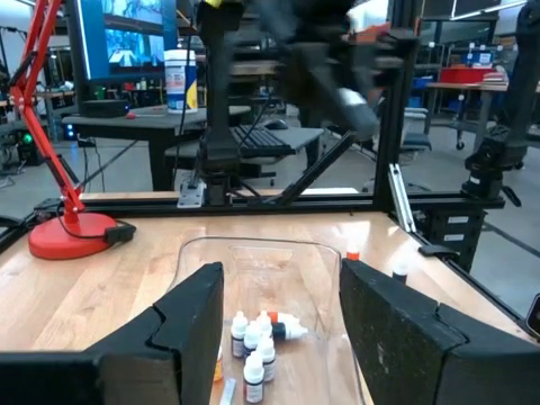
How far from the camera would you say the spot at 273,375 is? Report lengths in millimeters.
360 millimeters

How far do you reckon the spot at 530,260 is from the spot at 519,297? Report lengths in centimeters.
50.8 centimeters

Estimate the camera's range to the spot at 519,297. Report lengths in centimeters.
193.4 centimeters

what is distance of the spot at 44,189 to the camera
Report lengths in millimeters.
3317 millimeters

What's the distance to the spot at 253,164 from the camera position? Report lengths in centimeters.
101.0 centimeters

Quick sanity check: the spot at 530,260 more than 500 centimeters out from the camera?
no

